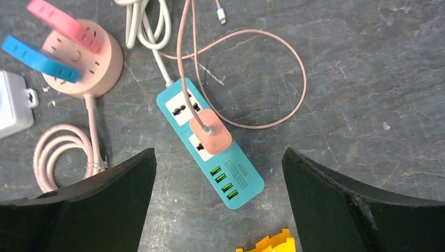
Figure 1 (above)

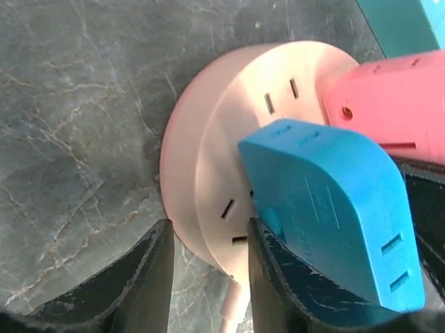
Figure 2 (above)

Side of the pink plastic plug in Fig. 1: left.
